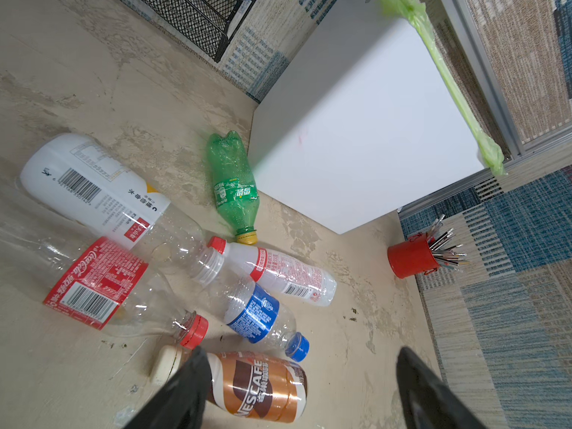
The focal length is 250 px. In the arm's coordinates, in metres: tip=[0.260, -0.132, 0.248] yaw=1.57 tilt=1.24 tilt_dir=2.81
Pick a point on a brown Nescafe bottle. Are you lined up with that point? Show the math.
Brown Nescafe bottle: pixel (260, 386)
Spot straight below the gripper: (124, 395)
Offset right in the picture ≈ 0.108 m
Offset up in the picture ≈ 0.007 m
Picture right, in the arm's axes = (cos(yaw), sin(yaw)) = (cos(1.57), sin(1.57)) = (0.001, 1.000)
Picture up, in the arm's axes = (-sin(yaw), cos(yaw)) = (-1.000, 0.001)
Move = offset right × picture right + offset up × picture up = 0.108 × (0.001, 1.000) + 0.007 × (-1.000, 0.001) = (-0.007, 0.108) m
New position = tip + move = (0.260, -0.132) + (-0.007, 0.108) = (0.253, -0.024) m
Length of the move = √((-0.007)² + 0.108²) = 0.108 m
Lined up (within 0.02 m)? 0.108 ≥ 0.02, so no
